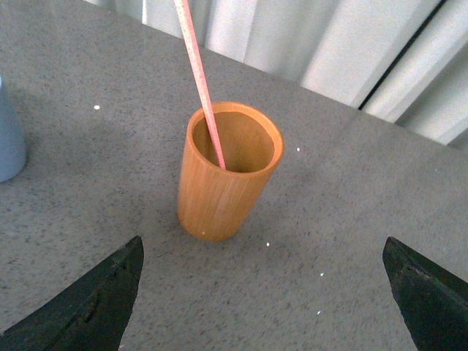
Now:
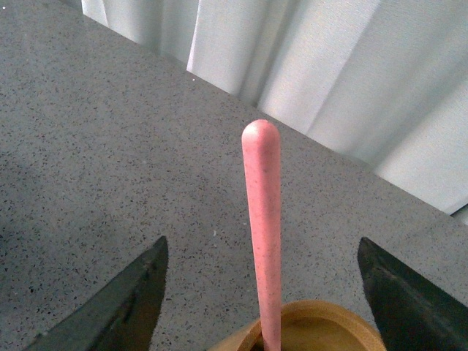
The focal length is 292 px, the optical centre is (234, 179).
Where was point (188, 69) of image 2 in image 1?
[143, 22]
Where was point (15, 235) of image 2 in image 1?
[47, 136]
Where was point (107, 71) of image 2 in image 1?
[78, 28]
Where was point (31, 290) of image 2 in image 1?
[68, 164]
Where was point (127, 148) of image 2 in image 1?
[109, 80]
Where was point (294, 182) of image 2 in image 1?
[236, 93]
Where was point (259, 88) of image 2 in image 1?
[202, 31]
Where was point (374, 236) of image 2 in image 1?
[297, 122]
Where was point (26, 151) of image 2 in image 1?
[36, 87]
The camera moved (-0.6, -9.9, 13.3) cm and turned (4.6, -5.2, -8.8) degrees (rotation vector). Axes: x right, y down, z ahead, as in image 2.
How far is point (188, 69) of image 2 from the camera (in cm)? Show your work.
Match in image 1: (143, 22)
Lens distortion: small
Without the rotation = (143, 22) rotated by (-4.6, 5.2, 8.8) degrees = (196, 44)
Disparity in y = 44 − 69 = -25 px
Pixels from centre = 44 − 179 = -135 px
Depth = (focal length × move down − pixels from centre × move ahead) ÷ disparity = (292 × (-9.9) − (-135) × 13.3) ÷ (-25) = (-2890.8 − (-1795.5)) ÷ (-25) = -1095.3 ÷ (-25) = 43.8 cm
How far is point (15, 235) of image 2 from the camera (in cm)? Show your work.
Match in image 1: (47, 136)
Lens distortion: small
Without the rotation = (47, 136) rotated by (-4.6, 5.2, 8.8) degrees = (91, 137)
Disparity in y = 137 − 235 = -98 px
Pixels from centre = 137 − 179 = -42 px
Depth = (focal length × move down − pixels from centre × move ahead) ÷ disparity = (292 × (-9.9) − (-42) × 13.3) ÷ (-98) = (-2890.8 − (-558.6)) ÷ (-98) = -2332.2 ÷ (-98) = 23.8 cm
